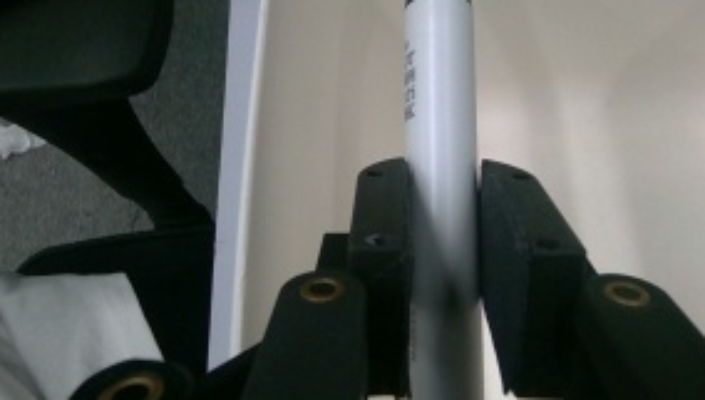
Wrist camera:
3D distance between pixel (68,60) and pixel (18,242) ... 39 inches
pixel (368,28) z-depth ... 7 inches
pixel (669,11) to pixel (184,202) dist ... 18 inches
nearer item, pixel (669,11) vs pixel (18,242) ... pixel (669,11)
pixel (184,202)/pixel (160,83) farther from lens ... pixel (160,83)
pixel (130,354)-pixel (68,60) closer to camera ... pixel (68,60)
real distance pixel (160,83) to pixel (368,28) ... 43 inches
